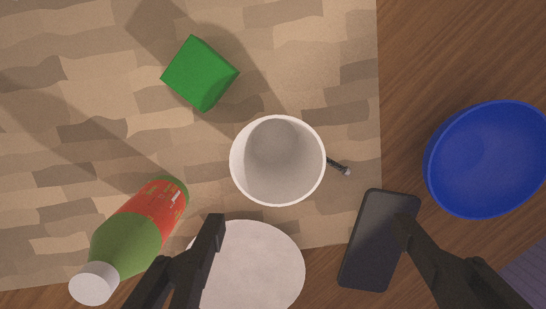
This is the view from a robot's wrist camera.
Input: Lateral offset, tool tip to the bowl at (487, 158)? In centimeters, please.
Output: It comes to 24 centimeters right.
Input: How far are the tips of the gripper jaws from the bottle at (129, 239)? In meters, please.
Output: 0.16 meters from the fingertips.
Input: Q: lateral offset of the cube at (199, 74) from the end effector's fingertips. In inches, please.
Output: From here, 4 inches left.
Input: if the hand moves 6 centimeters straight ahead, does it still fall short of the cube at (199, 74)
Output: yep
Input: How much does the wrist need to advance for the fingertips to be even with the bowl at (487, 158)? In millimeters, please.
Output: 180 millimeters in the pointing direction.
